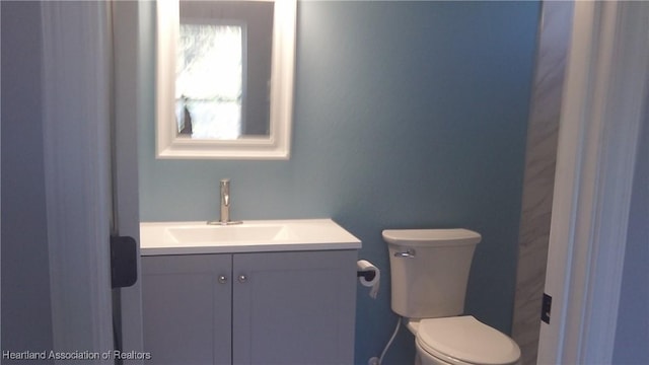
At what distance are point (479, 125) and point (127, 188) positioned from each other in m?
1.76

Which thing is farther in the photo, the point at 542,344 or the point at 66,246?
the point at 542,344

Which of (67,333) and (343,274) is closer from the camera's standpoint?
(67,333)

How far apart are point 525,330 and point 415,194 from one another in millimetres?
864

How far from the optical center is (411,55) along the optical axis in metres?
2.12

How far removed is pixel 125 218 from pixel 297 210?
1277 millimetres

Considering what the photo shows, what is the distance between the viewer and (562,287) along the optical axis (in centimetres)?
93

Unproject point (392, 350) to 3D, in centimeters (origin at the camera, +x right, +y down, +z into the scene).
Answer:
(32, 79, 230)

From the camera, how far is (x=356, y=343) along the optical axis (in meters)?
2.24

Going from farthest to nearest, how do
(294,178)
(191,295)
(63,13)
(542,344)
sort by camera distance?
(294,178), (191,295), (542,344), (63,13)

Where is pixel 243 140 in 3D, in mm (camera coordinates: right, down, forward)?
(-333, -174, 2016)

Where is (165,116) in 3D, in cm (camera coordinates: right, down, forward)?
(-63, -26, 192)

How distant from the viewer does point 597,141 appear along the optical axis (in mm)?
864

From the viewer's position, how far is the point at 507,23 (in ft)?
7.16

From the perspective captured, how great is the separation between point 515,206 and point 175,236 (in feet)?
5.08

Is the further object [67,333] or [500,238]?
[500,238]

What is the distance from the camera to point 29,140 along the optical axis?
70 centimetres

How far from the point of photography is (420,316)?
213 centimetres

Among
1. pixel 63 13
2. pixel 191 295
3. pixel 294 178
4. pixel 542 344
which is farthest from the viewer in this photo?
pixel 294 178

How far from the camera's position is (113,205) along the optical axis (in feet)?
2.79

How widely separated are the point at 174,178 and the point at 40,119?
4.26 ft

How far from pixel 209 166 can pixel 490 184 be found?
1.28m

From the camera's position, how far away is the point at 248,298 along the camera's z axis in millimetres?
1668
